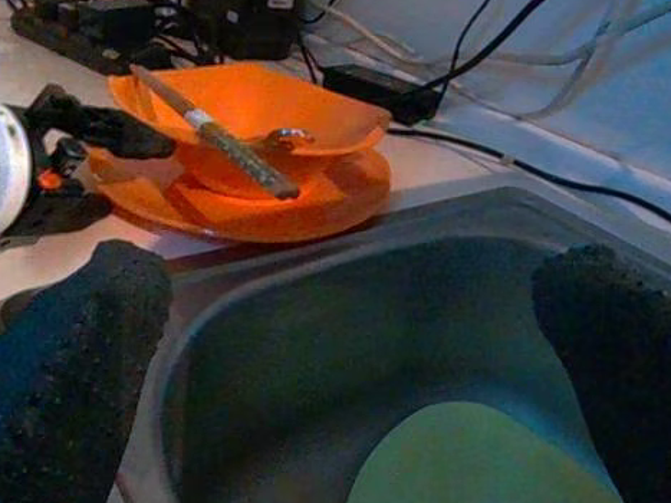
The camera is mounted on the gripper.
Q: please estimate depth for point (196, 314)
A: It's roughly 11.7 inches from the lens.
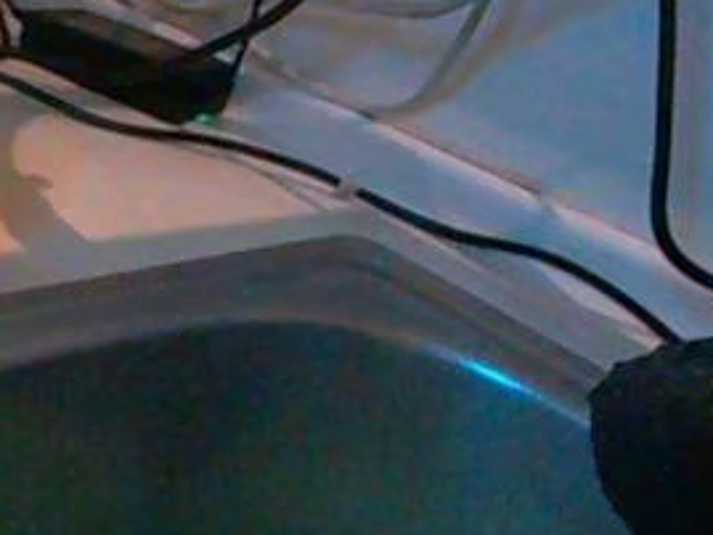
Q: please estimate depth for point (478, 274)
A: It's roughly 19.9 inches from the lens.
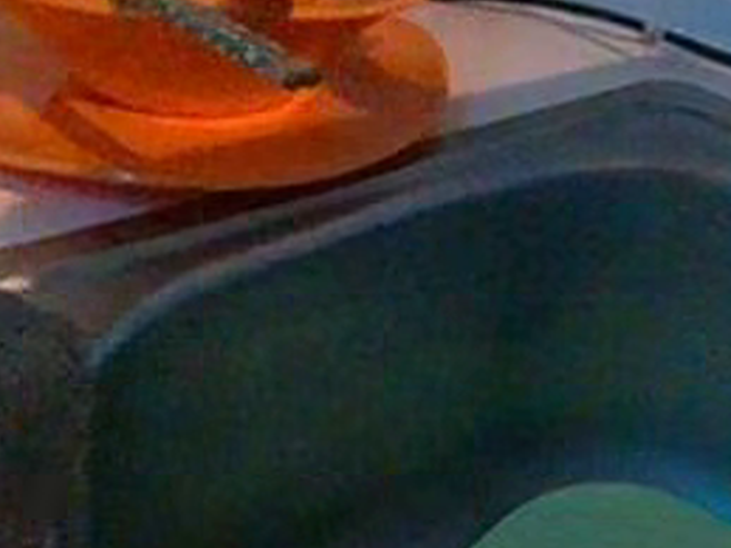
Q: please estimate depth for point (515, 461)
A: It's roughly 18.6 inches from the lens.
